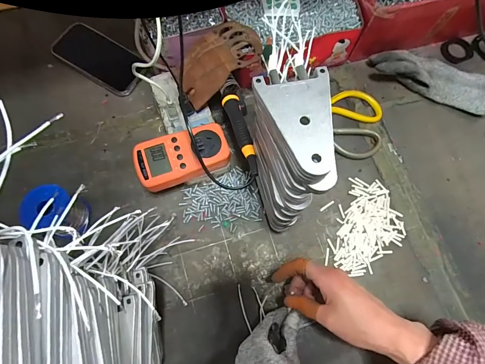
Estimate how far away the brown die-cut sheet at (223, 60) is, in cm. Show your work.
Opposite edges: (183, 90), (256, 32)
Actual size: about 14.2 cm
Size in the image = sqrt((256 - 183)^2 + (90 - 32)^2) = 93 px
Focal length: about 300 px
Distance = focal length * actual size / size in the image = 300 * 14.2 / 93 = 45.8 cm
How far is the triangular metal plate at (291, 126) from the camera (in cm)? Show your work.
Opposite edges: (318, 67), (318, 175)
Actual size: about 9.4 cm
Size in the image = 175 - 67 = 108 px
Distance = focal length * actual size / size in the image = 300 * 9.4 / 108 = 26.1 cm
